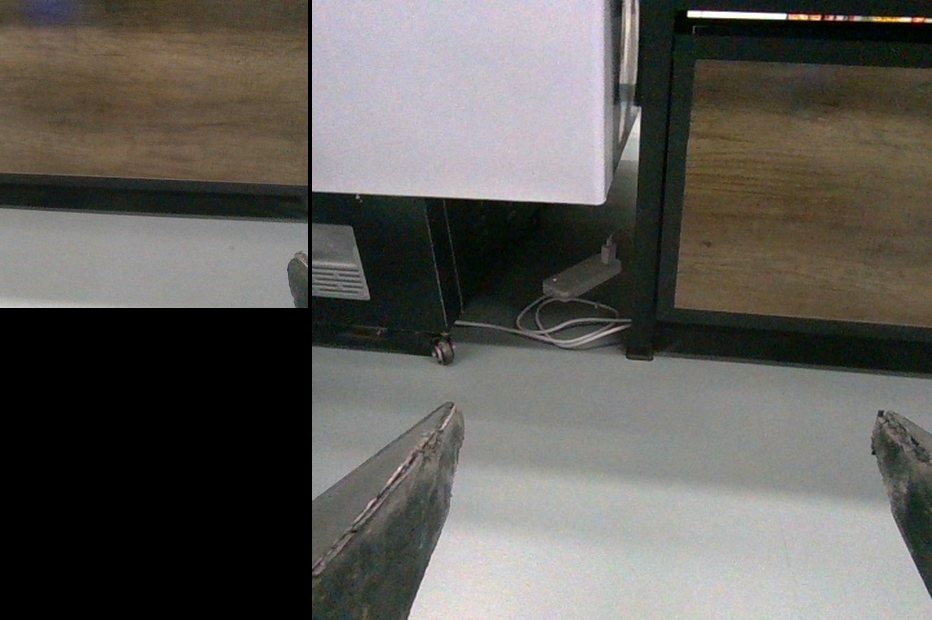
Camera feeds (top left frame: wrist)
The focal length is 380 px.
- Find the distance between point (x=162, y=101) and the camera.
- Along the camera's viewing axis, point (x=162, y=101) is 855mm out.
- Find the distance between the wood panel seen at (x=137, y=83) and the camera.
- Along the camera's viewing axis, the wood panel seen at (x=137, y=83) is 833mm out.
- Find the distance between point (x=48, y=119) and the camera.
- Along the camera's viewing axis, point (x=48, y=119) is 863mm out.
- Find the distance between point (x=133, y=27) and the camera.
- Along the camera's viewing axis, point (x=133, y=27) is 782mm out.
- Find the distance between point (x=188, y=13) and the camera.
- Along the camera's viewing axis, point (x=188, y=13) is 778mm out.
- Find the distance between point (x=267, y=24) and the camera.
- Along the camera's viewing axis, point (x=267, y=24) is 799mm out.
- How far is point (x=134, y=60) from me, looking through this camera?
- In this image, the depth of point (x=134, y=60) is roughly 809mm.
